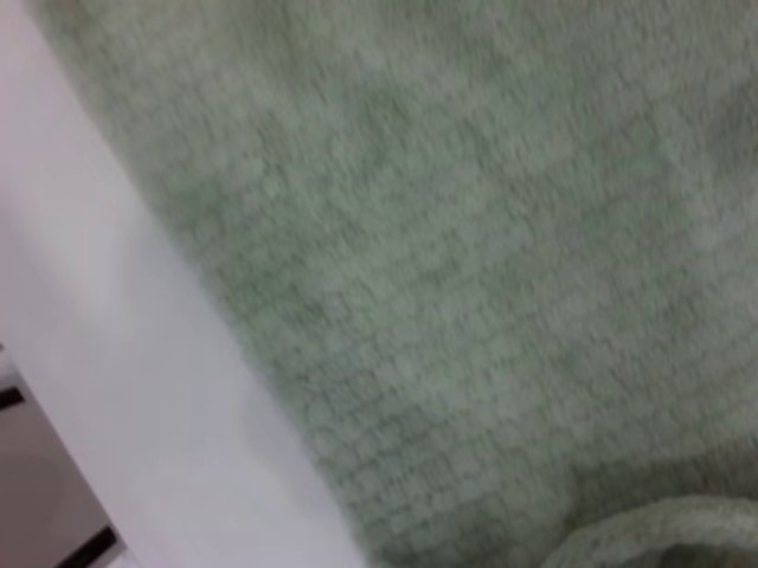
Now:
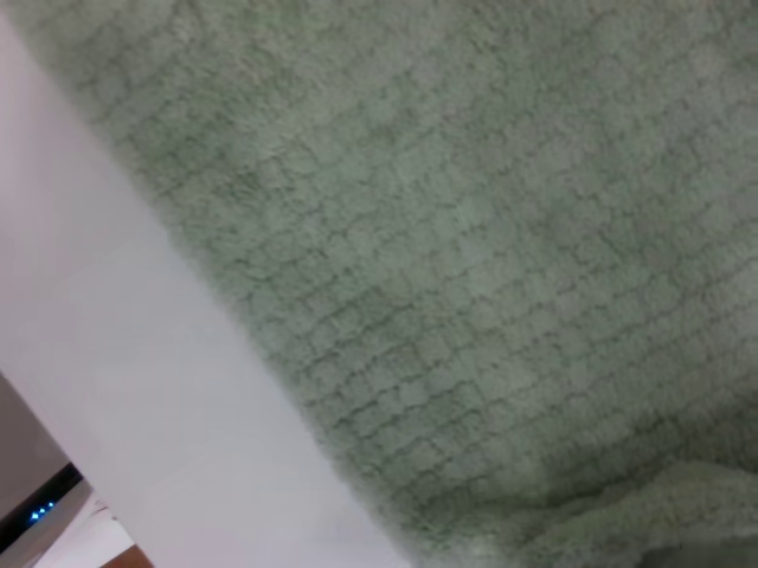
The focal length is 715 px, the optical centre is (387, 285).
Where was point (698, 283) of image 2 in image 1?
[697, 422]
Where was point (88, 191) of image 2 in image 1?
[176, 311]
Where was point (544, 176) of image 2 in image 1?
[565, 323]
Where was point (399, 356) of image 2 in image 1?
[433, 470]
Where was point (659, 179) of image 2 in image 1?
[663, 331]
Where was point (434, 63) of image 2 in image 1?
[476, 226]
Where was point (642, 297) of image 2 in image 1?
[648, 431]
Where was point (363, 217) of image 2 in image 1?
[409, 347]
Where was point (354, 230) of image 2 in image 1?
[401, 357]
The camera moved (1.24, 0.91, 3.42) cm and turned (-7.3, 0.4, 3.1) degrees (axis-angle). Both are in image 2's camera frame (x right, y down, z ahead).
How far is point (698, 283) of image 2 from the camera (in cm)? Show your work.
Same point in image 1: (697, 422)
Lens distortion: small
With the camera's turn undone = (697, 422) rotated by (7.3, -0.4, -3.1) degrees = (691, 313)
Parallax in y = 313 - 283 = 30 px
Pixels from centre = 313 - 285 = 28 px
Depth = (focal length × move down - pixels from centre × move ahead) / parallax = (715 × 0.91 - 28 × 3.42) / 30 = (650.65 - 95.76) / 30 = 554.89 / 30 = 18.5 cm
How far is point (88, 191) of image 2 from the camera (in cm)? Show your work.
Same point in image 1: (176, 311)
Lens distortion: small
With the camera's turn undone = (176, 311) rotated by (7.3, -0.4, -3.1) degrees = (169, 231)
Parallax in x = 169 - 88 = 81 px
Pixels from centre = 169 - 387 = -218 px
Depth = (focal length × move right - pixels from centre × move ahead) / parallax = (715 × 1.24 - (-218) × 3.42) / 81 = (886.6 - (-745.56)) / 81 = 1632.16 / 81 = 20.2 cm
